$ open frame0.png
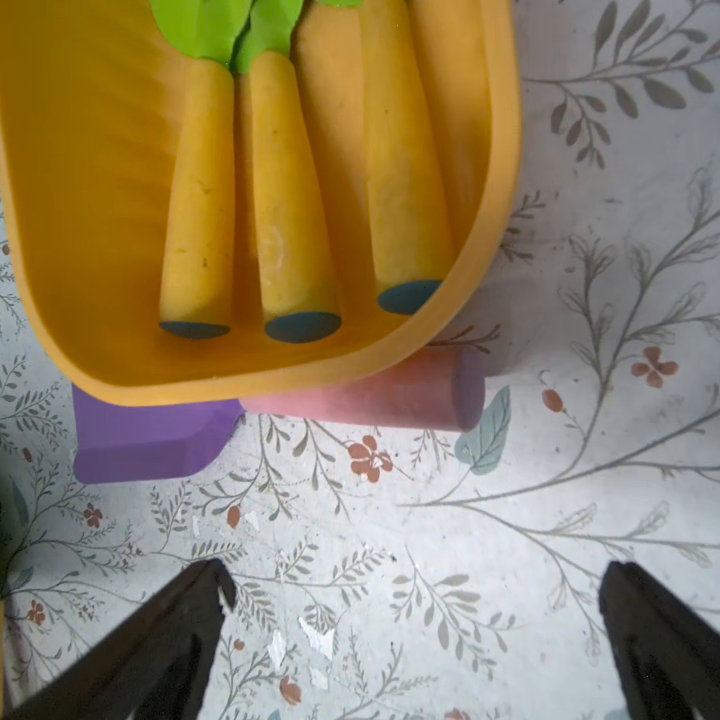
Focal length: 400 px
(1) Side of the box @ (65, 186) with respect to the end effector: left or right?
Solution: Left, I think.
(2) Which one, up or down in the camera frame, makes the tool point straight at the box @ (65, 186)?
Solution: Nudge it up.
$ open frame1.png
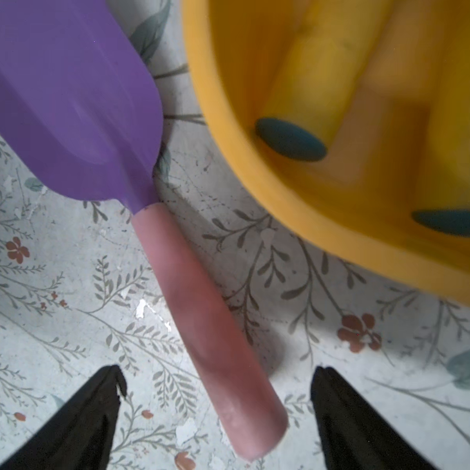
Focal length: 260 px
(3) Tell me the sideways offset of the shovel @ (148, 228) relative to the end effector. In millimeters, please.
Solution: Probably 33 mm to the left.
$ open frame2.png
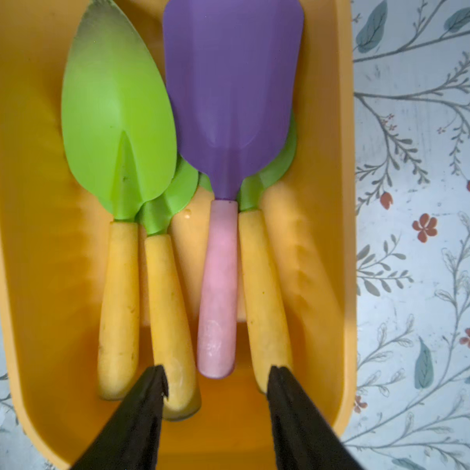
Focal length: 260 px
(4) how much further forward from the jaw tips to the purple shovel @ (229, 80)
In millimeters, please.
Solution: 101 mm forward.
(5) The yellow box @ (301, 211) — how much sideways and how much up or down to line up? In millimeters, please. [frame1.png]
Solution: 16 mm to the right and 68 mm up, roughly.
